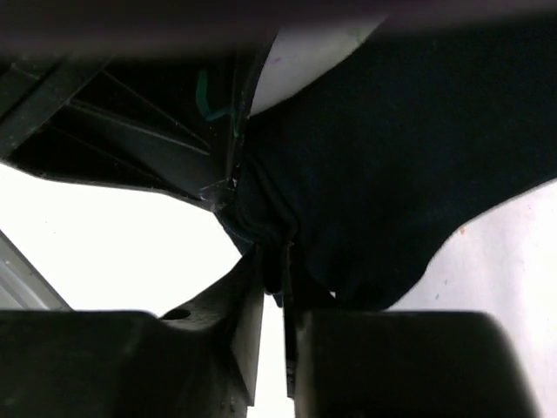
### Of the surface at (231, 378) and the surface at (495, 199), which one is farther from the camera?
the surface at (495, 199)

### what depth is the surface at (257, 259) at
12.8 cm

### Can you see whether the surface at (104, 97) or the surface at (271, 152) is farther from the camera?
the surface at (271, 152)

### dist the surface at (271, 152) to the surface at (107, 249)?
11.6 cm

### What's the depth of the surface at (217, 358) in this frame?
6.5 cm

